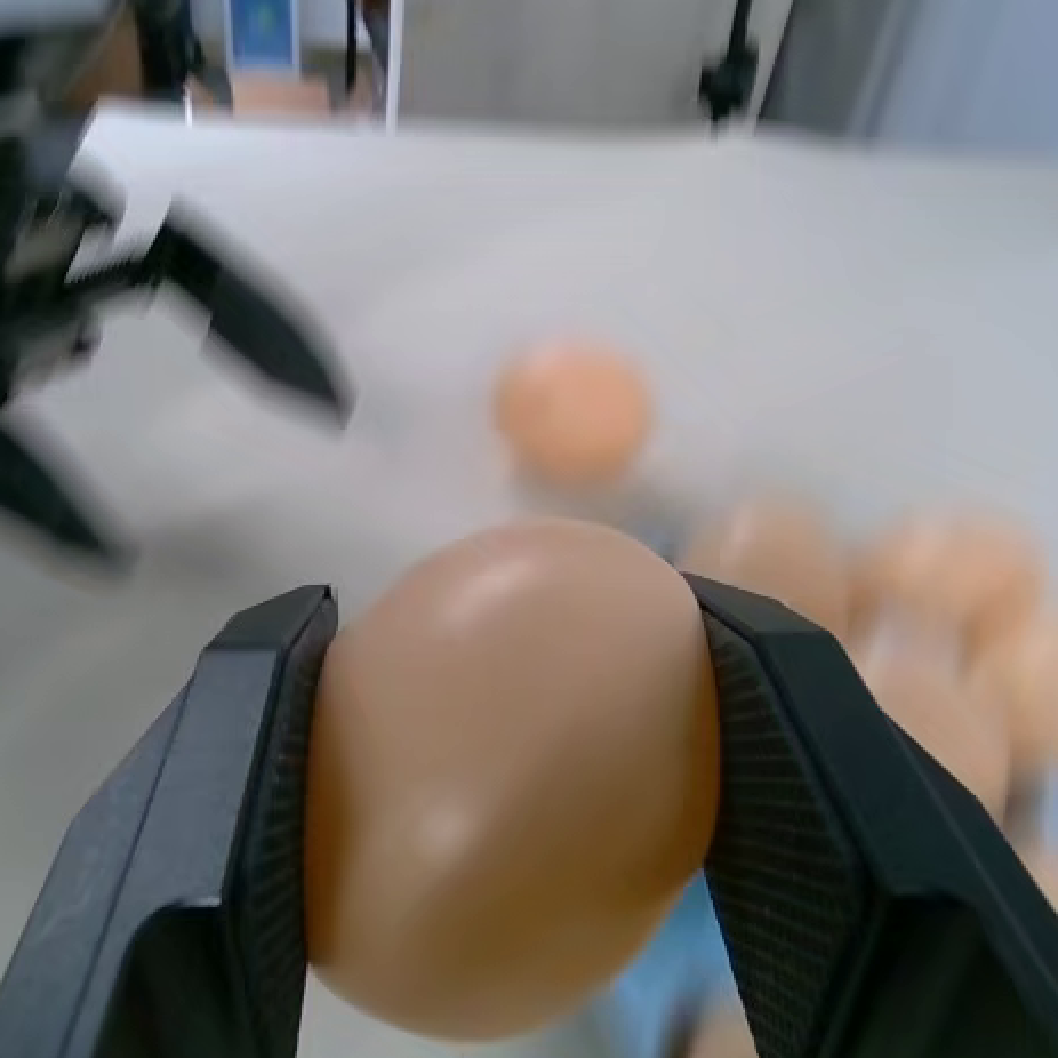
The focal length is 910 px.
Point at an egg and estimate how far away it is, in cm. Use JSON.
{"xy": [513, 773], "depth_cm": 7.3}
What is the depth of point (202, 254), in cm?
24.0
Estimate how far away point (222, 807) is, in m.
0.062
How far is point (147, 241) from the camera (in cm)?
24.7
